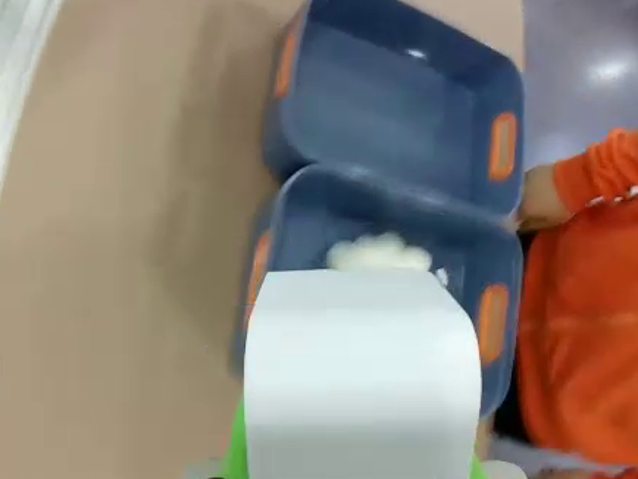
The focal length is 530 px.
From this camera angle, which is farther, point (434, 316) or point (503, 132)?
point (503, 132)

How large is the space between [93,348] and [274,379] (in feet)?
1.31

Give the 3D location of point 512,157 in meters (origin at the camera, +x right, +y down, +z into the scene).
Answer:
(0.218, -0.096, 0.577)

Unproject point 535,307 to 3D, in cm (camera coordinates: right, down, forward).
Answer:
(30.4, 9.1, 70.2)

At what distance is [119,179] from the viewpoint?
0.47 m

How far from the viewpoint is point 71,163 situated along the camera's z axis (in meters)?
0.45

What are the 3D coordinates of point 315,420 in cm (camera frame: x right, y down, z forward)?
(-0.1, 3.3, 9.2)

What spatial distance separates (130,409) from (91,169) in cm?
22.0

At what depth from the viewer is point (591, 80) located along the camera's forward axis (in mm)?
2175

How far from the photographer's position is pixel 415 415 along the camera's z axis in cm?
9.2

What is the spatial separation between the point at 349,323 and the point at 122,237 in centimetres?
40.7

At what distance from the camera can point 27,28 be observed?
574 mm

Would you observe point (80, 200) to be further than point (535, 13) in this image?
No

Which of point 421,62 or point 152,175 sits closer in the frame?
point 152,175

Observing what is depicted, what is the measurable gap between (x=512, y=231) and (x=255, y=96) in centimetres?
30.2

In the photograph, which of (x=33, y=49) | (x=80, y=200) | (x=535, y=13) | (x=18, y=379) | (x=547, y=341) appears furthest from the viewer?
(x=535, y=13)

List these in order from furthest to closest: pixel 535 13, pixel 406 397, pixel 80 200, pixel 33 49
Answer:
pixel 535 13 → pixel 33 49 → pixel 80 200 → pixel 406 397

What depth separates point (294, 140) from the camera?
0.44m

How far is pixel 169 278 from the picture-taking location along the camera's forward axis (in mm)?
476

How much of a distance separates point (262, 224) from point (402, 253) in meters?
0.15

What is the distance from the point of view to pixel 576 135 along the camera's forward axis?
2.06m

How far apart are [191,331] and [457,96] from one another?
425mm

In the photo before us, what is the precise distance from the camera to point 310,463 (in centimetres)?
9.3
